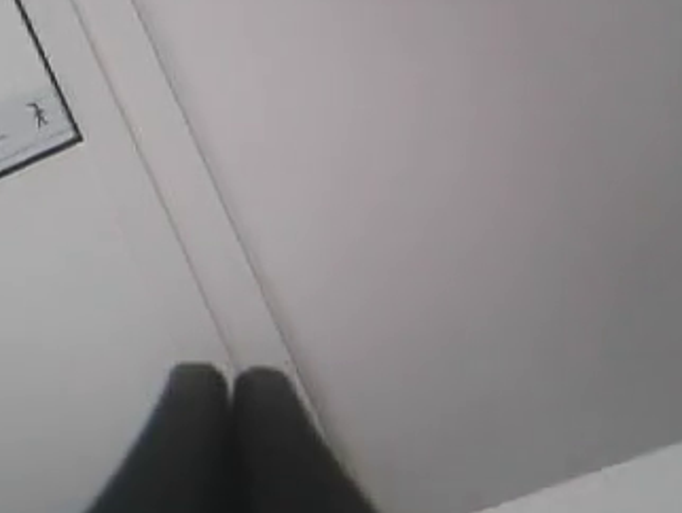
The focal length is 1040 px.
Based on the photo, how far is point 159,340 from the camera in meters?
1.246

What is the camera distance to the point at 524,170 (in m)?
1.170

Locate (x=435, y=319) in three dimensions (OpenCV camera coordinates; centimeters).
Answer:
(10.5, 6.9, 120.5)

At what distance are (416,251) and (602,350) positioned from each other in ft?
0.736

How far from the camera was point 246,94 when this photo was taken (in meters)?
1.188

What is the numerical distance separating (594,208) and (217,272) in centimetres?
42.7

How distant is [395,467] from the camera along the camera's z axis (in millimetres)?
1235

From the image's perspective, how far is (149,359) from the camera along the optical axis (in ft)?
4.107

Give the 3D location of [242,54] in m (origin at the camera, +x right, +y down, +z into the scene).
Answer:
(-0.112, -0.232, 1.180)

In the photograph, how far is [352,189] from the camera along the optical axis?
3.915 feet

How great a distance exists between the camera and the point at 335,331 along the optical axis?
1.221 m

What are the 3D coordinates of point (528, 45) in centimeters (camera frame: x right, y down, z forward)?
(20.2, -22.9, 114.9)

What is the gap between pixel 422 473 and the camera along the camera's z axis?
1233mm

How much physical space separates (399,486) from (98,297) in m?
0.414

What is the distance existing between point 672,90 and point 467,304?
0.315 meters

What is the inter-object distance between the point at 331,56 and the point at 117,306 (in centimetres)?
39.4

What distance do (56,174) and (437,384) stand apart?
50.9 cm

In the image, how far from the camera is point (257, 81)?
118.4 centimetres
